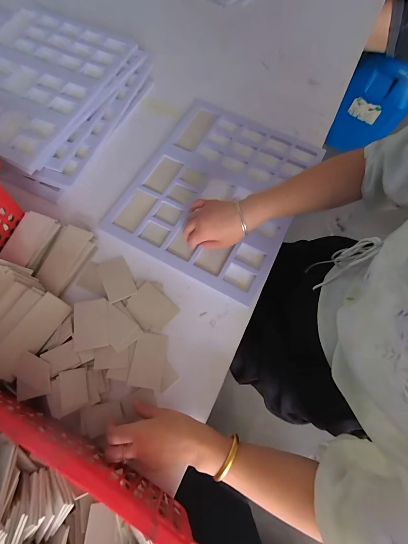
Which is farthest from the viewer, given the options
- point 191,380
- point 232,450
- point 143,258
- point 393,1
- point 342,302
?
point 393,1

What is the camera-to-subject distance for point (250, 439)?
1.019 m

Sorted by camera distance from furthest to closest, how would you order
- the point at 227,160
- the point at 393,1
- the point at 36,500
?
the point at 393,1, the point at 227,160, the point at 36,500

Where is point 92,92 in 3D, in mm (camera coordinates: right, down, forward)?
(-260, -416, 576)

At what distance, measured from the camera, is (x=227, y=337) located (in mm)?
456

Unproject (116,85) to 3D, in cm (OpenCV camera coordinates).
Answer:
(-21.1, -45.1, 60.0)

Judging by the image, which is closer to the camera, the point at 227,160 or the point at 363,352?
the point at 363,352

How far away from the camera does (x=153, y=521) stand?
236 millimetres

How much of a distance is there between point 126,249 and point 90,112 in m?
0.340

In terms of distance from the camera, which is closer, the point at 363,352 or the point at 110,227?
the point at 363,352

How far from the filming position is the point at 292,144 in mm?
605

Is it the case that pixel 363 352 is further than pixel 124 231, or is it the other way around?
pixel 124 231

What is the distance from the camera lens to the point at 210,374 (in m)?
0.436

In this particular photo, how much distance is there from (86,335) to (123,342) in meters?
0.061

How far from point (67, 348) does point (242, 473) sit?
1.042ft

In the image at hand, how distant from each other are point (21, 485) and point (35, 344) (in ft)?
0.640

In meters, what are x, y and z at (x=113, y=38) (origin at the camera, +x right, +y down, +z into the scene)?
(-0.223, -0.571, 0.608)

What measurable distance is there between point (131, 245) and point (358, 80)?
1.322 m

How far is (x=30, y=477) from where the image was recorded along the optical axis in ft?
0.899

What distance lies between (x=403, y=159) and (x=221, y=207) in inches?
9.76

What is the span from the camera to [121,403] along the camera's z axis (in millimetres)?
413

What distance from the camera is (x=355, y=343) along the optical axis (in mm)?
304

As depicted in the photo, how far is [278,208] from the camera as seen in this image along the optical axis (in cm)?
39.0
